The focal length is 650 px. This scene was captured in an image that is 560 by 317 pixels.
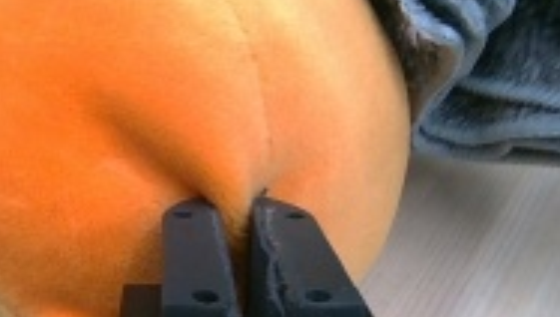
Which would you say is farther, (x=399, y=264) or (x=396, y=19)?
(x=399, y=264)

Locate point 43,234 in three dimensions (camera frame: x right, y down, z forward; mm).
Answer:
(-37, 12, 97)

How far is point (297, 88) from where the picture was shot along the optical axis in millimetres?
113

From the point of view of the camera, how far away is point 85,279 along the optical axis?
0.099 m

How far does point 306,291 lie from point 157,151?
0.034m

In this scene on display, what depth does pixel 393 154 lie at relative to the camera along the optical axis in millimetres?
145

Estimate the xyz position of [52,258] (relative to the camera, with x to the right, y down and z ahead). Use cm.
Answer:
(-3.6, 1.6, 9.8)

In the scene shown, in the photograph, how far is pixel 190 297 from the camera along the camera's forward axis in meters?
0.075

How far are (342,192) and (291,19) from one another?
1.31 inches

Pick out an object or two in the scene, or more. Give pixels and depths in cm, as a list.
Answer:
- orange plush toy (97, 73): 9.6 cm

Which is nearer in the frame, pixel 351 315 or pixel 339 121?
pixel 351 315

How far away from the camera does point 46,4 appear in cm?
9.7

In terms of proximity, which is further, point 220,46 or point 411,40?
point 411,40

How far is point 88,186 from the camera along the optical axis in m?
0.098

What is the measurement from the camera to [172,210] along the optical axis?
97 millimetres

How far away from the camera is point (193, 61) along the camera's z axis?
0.316ft

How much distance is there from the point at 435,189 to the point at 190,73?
0.552 ft
